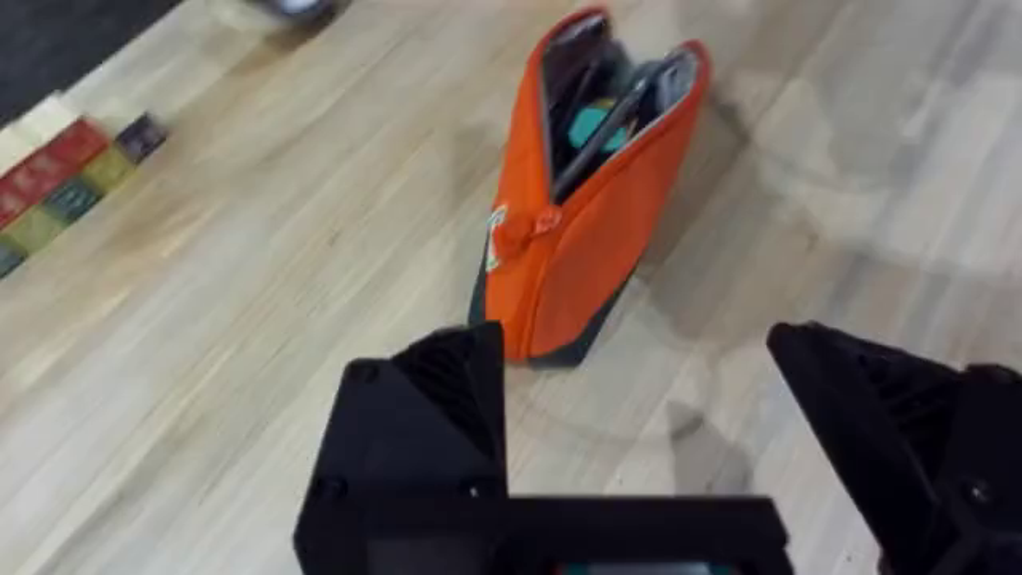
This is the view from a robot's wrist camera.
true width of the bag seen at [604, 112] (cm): 9.5
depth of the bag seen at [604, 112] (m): 0.396
